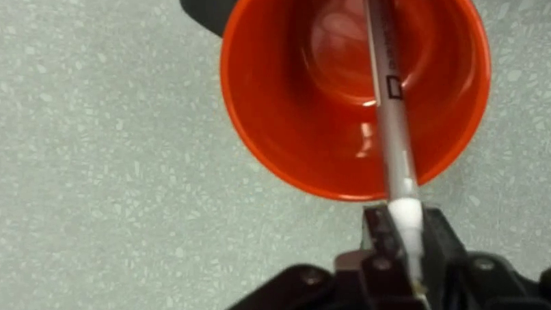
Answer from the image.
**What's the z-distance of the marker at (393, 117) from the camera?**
7 inches.

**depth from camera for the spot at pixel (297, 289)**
4 inches.

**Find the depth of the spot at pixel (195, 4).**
8 inches.

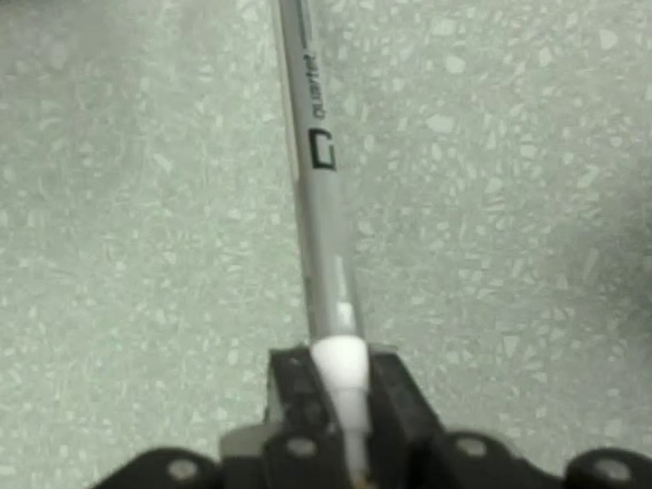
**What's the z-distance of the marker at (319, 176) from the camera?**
7 inches.

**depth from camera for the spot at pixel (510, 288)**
11 inches.

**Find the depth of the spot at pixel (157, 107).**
10 inches.

